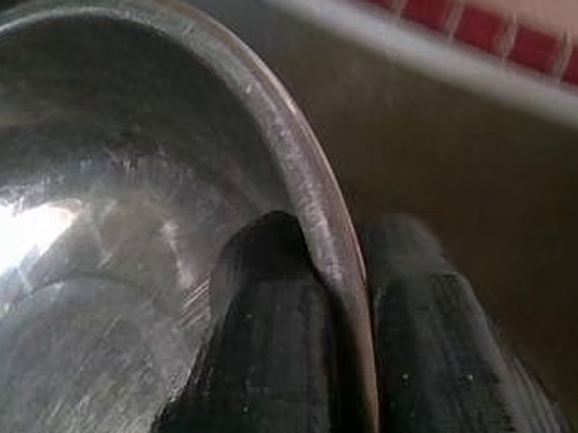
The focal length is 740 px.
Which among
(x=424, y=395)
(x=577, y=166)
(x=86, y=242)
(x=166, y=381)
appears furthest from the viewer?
(x=577, y=166)

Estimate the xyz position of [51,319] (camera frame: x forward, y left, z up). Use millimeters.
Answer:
(155, 51, -22)

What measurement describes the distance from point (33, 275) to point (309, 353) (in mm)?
112

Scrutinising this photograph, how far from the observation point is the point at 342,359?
73 mm

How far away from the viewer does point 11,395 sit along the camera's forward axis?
154 mm

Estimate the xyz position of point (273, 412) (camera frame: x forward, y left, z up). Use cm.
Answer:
(6.1, 0.1, -1.6)

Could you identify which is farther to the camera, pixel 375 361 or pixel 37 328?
pixel 37 328

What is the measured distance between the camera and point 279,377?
0.064 meters

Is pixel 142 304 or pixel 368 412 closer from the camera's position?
pixel 368 412

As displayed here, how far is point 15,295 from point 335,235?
108 millimetres

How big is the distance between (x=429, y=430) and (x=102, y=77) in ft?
0.331

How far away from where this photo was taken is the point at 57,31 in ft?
0.447

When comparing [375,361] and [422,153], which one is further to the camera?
[422,153]

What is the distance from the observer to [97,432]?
0.137m

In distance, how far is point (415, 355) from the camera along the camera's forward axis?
0.066 meters

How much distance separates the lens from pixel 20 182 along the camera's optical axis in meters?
0.164

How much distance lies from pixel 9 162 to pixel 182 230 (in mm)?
52

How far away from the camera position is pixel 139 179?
146mm

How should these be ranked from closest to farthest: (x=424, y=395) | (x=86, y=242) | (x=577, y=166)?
1. (x=424, y=395)
2. (x=86, y=242)
3. (x=577, y=166)

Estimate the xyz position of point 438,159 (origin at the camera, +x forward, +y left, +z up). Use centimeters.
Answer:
(28.0, -5.7, 2.2)

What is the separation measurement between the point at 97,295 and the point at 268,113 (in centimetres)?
7.5

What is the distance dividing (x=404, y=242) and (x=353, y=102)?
0.198 metres

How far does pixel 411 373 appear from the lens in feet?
0.214
